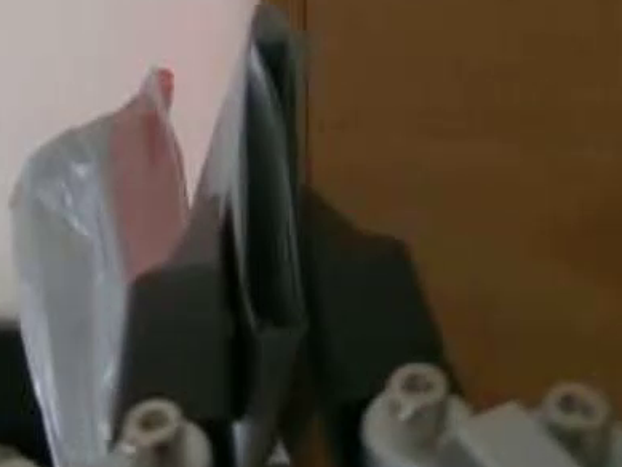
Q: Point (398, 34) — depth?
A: 0.206m
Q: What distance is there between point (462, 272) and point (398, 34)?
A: 0.054m
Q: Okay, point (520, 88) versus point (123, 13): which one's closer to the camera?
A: point (520, 88)
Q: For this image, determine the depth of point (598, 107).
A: 0.203m
